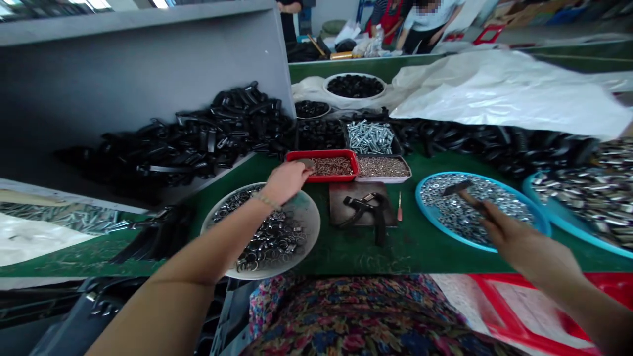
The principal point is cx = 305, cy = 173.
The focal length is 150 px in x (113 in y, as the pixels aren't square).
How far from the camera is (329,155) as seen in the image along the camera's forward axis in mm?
463

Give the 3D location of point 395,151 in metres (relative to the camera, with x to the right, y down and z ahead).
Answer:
(0.292, -0.096, 0.493)

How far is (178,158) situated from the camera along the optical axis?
447mm

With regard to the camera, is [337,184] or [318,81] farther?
[318,81]

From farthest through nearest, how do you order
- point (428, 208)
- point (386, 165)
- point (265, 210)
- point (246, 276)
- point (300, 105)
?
1. point (300, 105)
2. point (386, 165)
3. point (428, 208)
4. point (246, 276)
5. point (265, 210)

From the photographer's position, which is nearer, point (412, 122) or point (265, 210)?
point (265, 210)

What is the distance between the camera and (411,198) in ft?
1.337

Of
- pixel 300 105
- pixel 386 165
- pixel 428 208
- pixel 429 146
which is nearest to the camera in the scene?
pixel 428 208

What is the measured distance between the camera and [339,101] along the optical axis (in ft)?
2.180

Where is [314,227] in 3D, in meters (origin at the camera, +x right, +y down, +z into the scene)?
(0.020, 0.168, 0.354)

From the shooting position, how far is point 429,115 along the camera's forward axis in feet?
1.438

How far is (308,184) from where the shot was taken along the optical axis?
458 mm

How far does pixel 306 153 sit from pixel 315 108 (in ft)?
1.172

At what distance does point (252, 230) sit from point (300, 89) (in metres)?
0.775

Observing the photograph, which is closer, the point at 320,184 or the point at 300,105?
the point at 320,184

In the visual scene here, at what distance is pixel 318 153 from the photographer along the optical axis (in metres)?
0.459

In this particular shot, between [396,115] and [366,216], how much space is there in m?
0.448

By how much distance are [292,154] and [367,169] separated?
0.768 feet

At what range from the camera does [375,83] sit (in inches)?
28.28

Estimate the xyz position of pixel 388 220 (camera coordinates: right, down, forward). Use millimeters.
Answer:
(192, 146, 350)

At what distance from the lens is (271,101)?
568mm

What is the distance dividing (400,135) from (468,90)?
0.191m

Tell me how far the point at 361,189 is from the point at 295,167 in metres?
0.237
